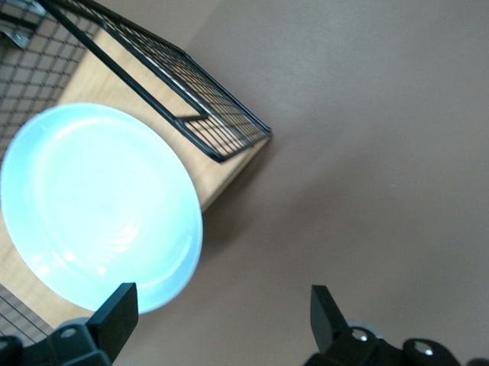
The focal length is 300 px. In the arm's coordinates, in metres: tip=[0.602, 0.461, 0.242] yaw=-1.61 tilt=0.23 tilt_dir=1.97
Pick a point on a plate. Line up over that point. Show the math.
Plate: pixel (92, 207)
Spot straight below the gripper: (274, 189)
Error right in the image ≈ -0.149 m
Error up in the image ≈ 0.016 m (measured in the arm's xy plane; from this camera angle, the point appears below the landing spot)
Image right, in the arm's axes = (cos(yaw), sin(yaw)) = (cos(-1.61), sin(-1.61)) = (-0.039, -0.999)
Image up, in the arm's axes = (-sin(yaw), cos(yaw)) = (0.999, -0.039)
Move = error right × image right + error up × image up = -0.149 × (-0.039, -0.999) + 0.016 × (0.999, -0.039) = (0.022, 0.148) m
Target = tip + move = (0.602, 0.461) + (0.022, 0.148) = (0.624, 0.609) m
Length of the move = √(0.022² + 0.148²) = 0.150 m
Lined up before moving (within 0.02 m)? 0.150 ≥ 0.02, so no
